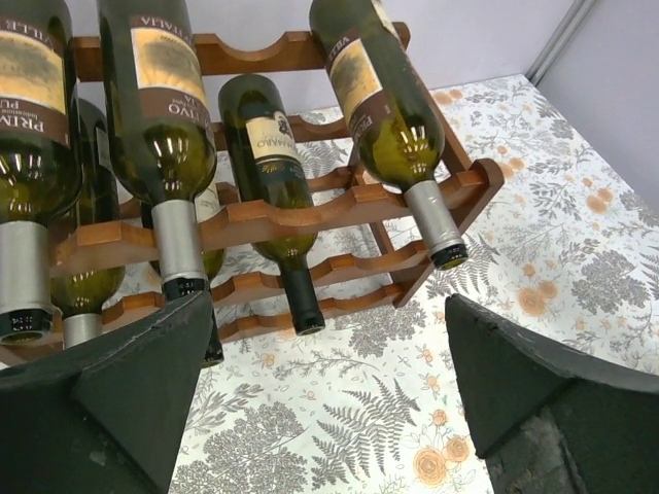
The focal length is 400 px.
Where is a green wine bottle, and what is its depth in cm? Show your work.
Location: (163, 153)
Edges: (110, 152), (213, 142)
Apparent span = sqrt((213 - 110)**2 + (152 - 142)**2) = 103 px
Physical span ~ 7.0 cm
Depth = focal length * physical span / apparent span = 400 * 7.0 / 103 = 27.2 cm
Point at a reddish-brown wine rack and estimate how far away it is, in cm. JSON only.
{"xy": [108, 244], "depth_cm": 25.9}
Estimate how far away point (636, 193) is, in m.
0.793
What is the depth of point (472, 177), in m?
0.341
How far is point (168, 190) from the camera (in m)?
0.272
